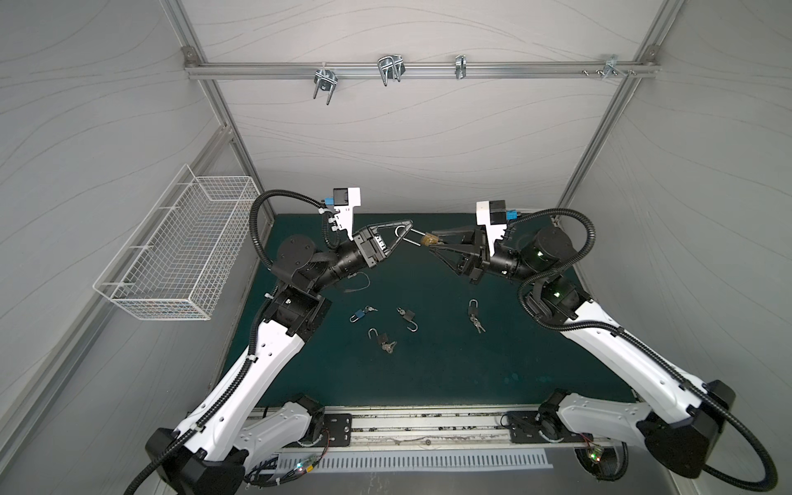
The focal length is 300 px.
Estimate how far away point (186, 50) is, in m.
0.771
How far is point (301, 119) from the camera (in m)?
0.948
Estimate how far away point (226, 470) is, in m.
0.394
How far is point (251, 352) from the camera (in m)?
0.443
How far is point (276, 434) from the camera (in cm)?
53.9
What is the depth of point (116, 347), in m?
0.595
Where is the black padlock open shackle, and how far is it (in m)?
(409, 315), 0.951 m
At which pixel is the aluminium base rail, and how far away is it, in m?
(329, 427), 0.748 m
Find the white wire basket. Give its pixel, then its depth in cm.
(181, 258), 70.4 cm
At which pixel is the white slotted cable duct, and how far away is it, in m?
(287, 461), 0.713 m
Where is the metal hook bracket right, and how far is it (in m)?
(610, 66), 0.784 m
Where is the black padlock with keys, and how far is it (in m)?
(383, 338), 0.903 m
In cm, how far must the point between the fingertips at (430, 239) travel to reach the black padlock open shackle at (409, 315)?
46.1
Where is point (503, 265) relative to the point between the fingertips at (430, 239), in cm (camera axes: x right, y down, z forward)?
12.5, 4.5, -2.6
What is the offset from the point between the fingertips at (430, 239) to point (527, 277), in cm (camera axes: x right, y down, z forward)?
16.8, 6.6, -2.4
